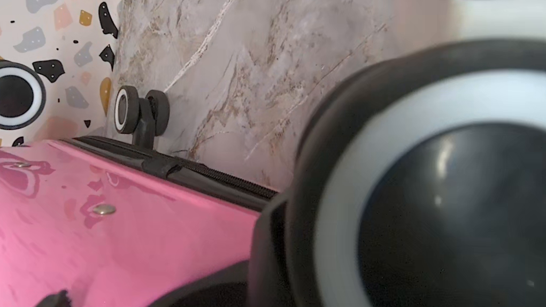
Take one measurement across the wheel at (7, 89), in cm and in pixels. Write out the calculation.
True size ≈ 5.1 cm
Opposite edges: (7, 61), (7, 129)
Size in the image = 129 - 61 = 68 px
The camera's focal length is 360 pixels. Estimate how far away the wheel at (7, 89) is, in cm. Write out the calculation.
Depth = focal length × true size / size in the image = 360 × 5.1 / 68 = 27.0 cm
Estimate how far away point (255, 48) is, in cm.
35.4
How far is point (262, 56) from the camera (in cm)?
34.7
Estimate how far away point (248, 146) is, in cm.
34.4
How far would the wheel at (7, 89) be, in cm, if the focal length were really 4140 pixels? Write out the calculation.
Depth = focal length × true size / size in the image = 4140 × 5.1 / 68 = 310.5 cm
